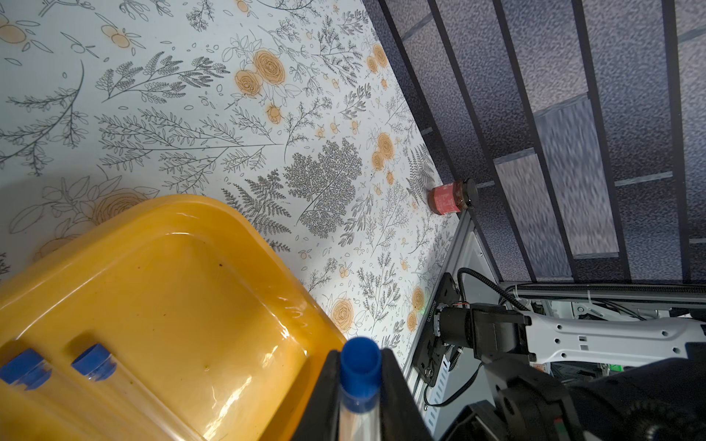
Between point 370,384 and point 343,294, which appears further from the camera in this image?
point 343,294

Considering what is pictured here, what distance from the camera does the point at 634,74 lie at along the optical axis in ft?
1.250

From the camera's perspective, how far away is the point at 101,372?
0.535ft

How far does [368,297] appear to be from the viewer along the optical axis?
1.187ft

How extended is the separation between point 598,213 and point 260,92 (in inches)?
26.30

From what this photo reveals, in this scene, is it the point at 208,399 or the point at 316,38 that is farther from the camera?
the point at 316,38

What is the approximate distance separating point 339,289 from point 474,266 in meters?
0.451

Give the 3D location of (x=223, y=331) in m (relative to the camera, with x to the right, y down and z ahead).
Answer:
(-0.121, 0.096, 0.224)

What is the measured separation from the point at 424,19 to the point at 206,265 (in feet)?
1.774

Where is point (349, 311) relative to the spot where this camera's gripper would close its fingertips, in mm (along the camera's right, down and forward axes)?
(-9, 66, 238)

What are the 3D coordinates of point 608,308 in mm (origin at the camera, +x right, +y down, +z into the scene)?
(594, 199, 584)

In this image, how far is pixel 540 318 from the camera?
14.60 inches

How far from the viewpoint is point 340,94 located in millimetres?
383

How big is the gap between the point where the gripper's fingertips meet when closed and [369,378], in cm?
1.9

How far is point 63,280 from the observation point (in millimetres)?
157

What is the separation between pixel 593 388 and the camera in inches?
6.60

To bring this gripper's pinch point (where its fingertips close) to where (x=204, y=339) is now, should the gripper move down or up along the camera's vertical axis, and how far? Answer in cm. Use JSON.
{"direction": "down", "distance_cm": 4.7}

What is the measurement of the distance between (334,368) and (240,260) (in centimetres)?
17.9

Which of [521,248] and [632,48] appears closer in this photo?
[632,48]

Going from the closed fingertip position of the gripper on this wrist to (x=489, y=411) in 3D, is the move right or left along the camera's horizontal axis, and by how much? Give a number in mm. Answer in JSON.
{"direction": "right", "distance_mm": 88}

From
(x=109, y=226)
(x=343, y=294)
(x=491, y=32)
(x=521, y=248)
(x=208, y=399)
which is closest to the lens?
(x=109, y=226)

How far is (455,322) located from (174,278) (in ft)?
1.341

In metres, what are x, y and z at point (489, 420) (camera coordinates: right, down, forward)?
(0.084, 0.120, 0.157)

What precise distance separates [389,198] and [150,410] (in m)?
0.366

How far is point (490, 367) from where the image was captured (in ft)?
0.532

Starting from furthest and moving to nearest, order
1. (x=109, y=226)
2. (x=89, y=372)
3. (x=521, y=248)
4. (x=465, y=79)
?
(x=521, y=248)
(x=465, y=79)
(x=89, y=372)
(x=109, y=226)

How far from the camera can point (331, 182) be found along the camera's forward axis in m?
0.345
